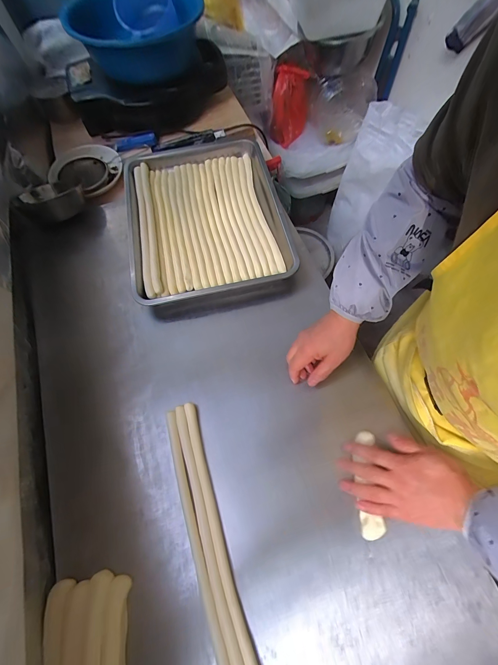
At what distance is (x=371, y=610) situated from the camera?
1.301ft

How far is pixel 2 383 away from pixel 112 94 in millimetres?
801

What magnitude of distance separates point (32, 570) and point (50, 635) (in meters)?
0.085

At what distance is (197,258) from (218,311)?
0.411 feet

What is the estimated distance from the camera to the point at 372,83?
1148 millimetres

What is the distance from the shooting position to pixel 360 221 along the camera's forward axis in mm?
1247

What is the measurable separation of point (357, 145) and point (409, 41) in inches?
13.92

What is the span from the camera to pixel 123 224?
735 millimetres

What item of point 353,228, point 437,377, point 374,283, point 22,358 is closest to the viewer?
point 437,377

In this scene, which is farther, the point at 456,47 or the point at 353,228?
the point at 353,228

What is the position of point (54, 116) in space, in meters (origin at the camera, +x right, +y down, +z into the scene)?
(-0.575, -0.641, 0.892)

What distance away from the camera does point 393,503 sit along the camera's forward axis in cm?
40.2

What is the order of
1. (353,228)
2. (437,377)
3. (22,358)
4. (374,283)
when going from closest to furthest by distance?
(437,377) → (374,283) → (22,358) → (353,228)

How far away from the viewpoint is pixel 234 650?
39.3cm

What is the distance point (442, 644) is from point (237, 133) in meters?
1.178

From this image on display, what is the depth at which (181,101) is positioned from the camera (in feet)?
2.812

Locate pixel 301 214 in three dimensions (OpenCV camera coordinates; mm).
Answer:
(288, -636, 1573)

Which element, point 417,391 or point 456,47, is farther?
point 456,47

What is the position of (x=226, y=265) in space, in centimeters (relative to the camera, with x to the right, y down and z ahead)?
(-4.7, -14.7, 63.9)

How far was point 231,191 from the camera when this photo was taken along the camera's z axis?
739 mm

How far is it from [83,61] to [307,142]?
0.844 meters

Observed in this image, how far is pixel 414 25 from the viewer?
962mm

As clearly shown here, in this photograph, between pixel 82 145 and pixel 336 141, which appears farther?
pixel 336 141
